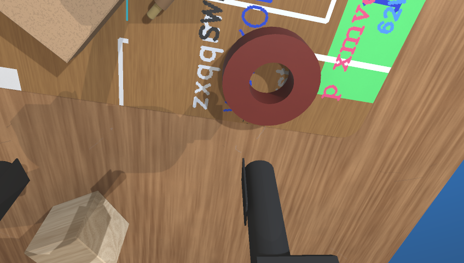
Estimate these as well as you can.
- How far would the fingers have to move in a straight line to touch the block at (80, 233)? Spell it out.
- seventeen centimetres
- How far would the fingers have to move in a straight line to touch the roll of tape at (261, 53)? Spell it out.
- twelve centimetres
- How far would the fingers have to move in a straight line to touch point (134, 156)? Spell it out.
- sixteen centimetres
- How far would the fingers have to move in a straight line to touch point (124, 201)? Spell it out.
- twenty centimetres
- How far would the fingers have to move in a straight line to touch point (10, 149)? Spell it out.
- twenty-one centimetres
